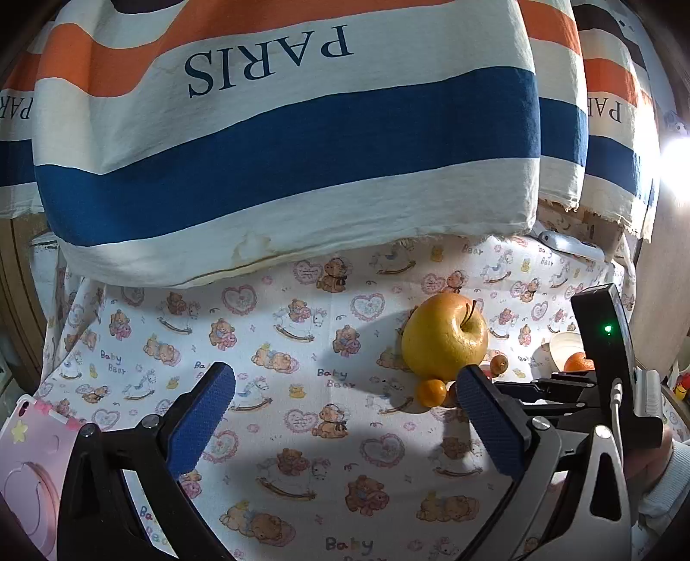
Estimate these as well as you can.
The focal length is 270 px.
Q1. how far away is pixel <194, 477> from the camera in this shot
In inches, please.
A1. 5.2 in

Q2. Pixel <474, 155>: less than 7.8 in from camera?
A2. Yes

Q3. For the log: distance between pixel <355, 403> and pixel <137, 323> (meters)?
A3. 0.247 m

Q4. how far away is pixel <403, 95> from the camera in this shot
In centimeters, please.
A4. 14.0 cm

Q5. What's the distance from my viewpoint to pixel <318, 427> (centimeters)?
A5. 19.7 cm

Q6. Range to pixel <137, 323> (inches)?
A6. 8.9 in

